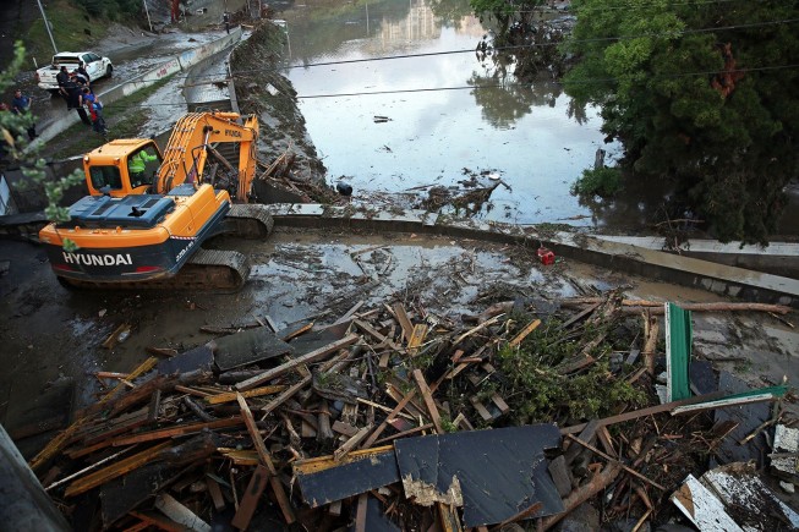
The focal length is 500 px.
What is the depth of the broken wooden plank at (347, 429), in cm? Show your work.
Opposite edges: (332, 424), (356, 433)
Actual size: about 30.5 cm
Size in pixels = sqrt((356 - 332)^2 + (433 - 424)^2) = 26 px
Distance from the camera = focal length * actual size / size in pixels = 500 * 30.5 / 26 = 586.5 cm
